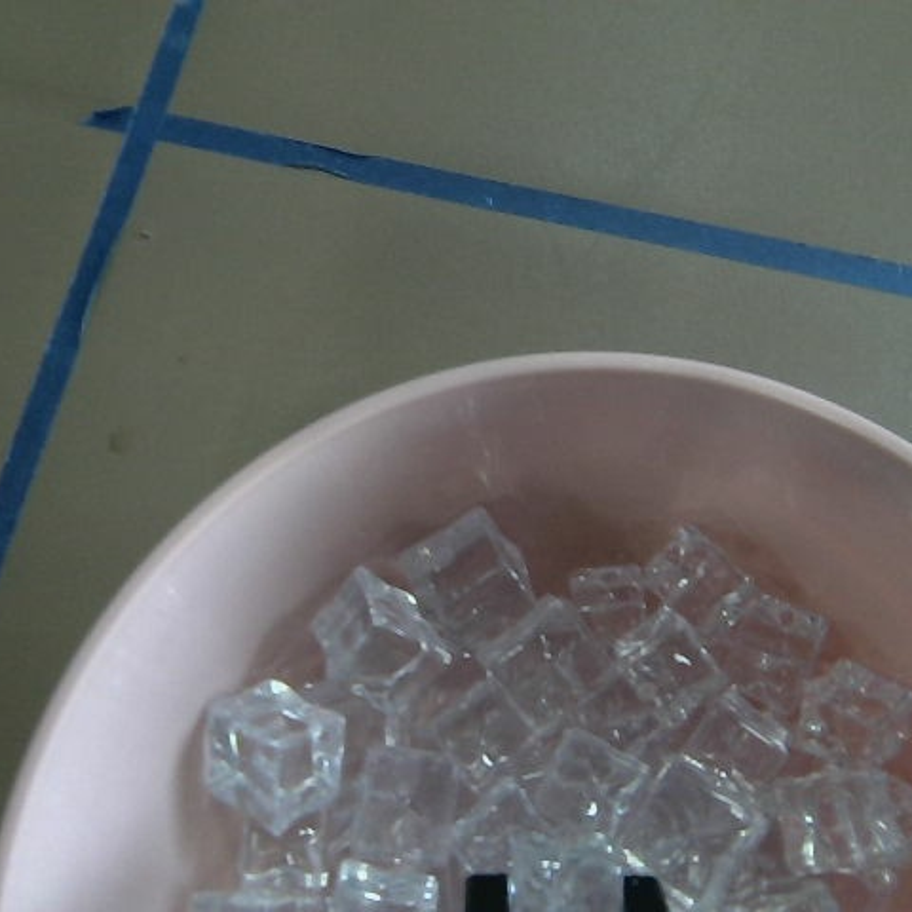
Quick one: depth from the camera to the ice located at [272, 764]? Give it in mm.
It's roughly 194 mm from the lens.
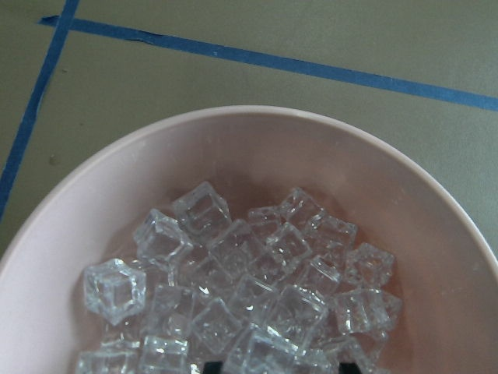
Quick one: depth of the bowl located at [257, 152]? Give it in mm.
It's roughly 172 mm from the lens.
